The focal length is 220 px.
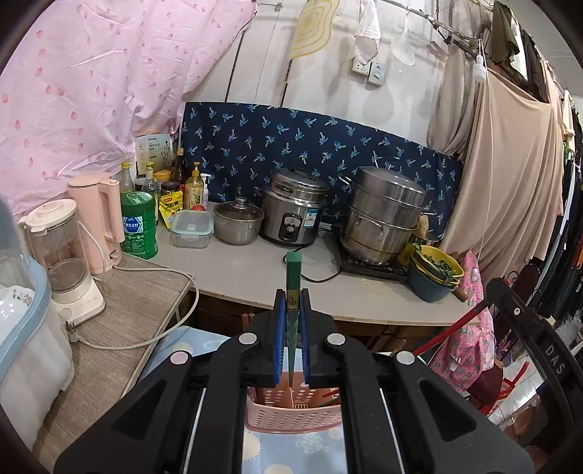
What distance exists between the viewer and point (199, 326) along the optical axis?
2.442ft

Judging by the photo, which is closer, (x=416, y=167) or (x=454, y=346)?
(x=454, y=346)

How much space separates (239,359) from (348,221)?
2.511 feet

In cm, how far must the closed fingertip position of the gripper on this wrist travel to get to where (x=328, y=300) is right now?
52.8

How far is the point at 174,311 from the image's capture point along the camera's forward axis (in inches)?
17.06

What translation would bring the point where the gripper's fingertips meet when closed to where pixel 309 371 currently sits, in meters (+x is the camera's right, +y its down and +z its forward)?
(0.006, 0.011, -0.065)

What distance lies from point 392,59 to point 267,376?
4.459 feet

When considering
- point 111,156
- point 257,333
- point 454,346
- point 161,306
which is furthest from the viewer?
point 454,346

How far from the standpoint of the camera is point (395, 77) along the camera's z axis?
2.861ft

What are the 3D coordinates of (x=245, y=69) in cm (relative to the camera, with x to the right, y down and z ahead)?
(-23.4, -84.1, 87.9)

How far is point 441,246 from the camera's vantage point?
0.983 meters

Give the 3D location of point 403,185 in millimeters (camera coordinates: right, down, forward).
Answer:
(352, -161, 637)

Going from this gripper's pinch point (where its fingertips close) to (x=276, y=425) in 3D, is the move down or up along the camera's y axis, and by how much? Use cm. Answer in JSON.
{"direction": "down", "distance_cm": 27.5}

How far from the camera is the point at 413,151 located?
0.926m

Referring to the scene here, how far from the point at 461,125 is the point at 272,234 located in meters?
1.107

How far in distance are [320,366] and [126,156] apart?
92.2cm

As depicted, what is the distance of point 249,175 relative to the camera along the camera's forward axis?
3.435 feet

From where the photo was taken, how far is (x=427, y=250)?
817mm

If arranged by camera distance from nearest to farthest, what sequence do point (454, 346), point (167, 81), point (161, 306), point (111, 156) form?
point (161, 306), point (111, 156), point (167, 81), point (454, 346)

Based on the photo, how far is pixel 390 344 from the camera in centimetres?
81.1

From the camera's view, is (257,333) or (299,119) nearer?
(257,333)

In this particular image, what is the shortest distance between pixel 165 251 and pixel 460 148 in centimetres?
143.3

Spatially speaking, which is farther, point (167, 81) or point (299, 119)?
point (299, 119)

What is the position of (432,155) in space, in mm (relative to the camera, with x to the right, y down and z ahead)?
(710, -411, 923)

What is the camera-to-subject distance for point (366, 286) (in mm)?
732

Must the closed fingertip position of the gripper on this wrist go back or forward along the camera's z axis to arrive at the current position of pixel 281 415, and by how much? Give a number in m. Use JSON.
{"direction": "forward", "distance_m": 0.110}

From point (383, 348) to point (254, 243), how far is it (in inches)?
28.16
